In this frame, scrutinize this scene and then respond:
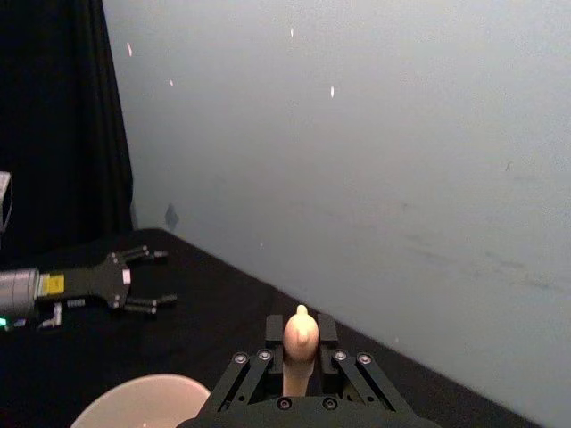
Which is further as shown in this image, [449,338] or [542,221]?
[449,338]

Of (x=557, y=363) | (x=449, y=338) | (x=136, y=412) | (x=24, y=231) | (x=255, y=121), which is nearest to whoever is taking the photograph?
(x=136, y=412)

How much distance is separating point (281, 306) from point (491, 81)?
0.44 meters

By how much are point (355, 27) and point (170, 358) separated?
0.51 meters

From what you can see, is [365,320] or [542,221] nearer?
[542,221]

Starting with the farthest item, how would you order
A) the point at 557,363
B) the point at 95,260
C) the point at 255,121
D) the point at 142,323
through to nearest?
the point at 95,260
the point at 255,121
the point at 142,323
the point at 557,363

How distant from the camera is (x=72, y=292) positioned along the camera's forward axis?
396mm

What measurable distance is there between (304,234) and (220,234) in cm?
24.2

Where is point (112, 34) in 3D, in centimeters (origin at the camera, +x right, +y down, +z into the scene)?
(-43.8, -46.3, 89.3)

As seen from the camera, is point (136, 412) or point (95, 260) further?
point (95, 260)

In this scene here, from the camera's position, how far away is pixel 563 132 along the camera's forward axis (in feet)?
1.09

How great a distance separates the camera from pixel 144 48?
807 mm

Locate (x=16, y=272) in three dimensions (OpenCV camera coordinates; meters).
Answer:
(-0.295, 0.064, 0.385)

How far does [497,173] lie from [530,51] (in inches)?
4.78

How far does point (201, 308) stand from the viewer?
60.2 centimetres

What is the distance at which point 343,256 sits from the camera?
551mm

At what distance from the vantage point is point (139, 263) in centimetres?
47.0

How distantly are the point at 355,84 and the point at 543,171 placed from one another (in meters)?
0.24

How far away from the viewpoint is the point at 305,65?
0.52 metres

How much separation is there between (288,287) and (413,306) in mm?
239

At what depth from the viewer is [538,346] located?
0.39m

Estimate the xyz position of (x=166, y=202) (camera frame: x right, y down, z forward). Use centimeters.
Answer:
(-30.0, -2.9, 90.1)

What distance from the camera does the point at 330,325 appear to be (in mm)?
150
